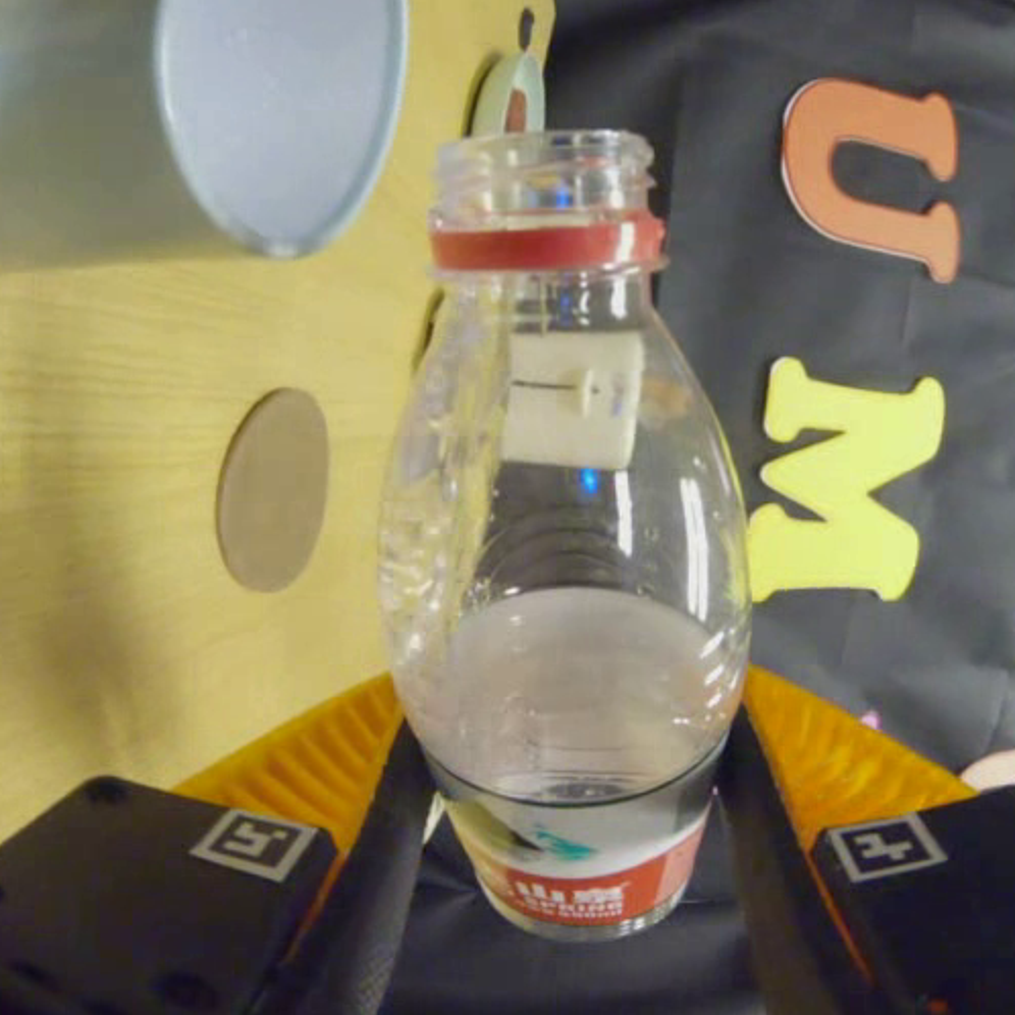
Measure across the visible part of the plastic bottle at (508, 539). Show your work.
Actual size ≈ 5.6 cm
Opposite edges: (379, 548), (743, 524)
Size in the image = √((743 − 379)² + (548 − 524)²) = 365 px
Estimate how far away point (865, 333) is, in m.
0.836
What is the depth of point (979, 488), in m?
0.866
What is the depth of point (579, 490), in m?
0.089
